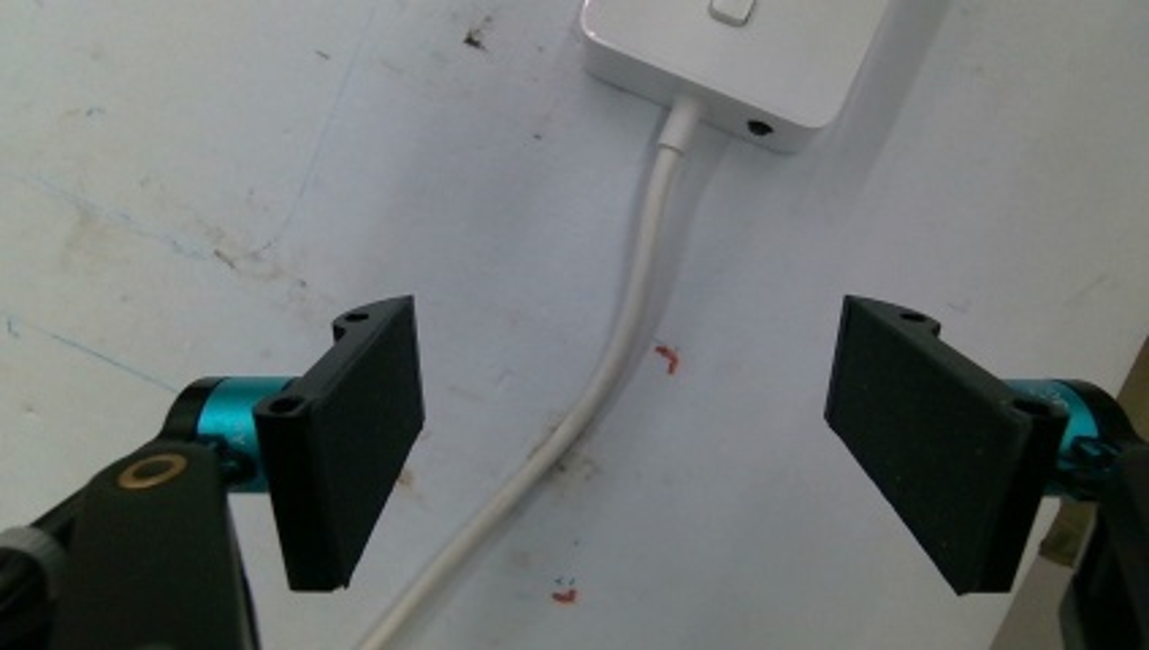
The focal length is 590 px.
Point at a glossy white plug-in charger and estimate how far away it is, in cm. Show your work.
Pixel: (762, 58)
Edges: (597, 75), (854, 75)
Size in the image = 854 - 597 = 257 px
Actual size ~ 8.3 cm
Depth = focal length * actual size / size in the image = 590 * 8.3 / 257 = 19.1 cm
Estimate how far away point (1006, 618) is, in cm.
20.8
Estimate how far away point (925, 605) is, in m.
0.211
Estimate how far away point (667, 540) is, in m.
0.217
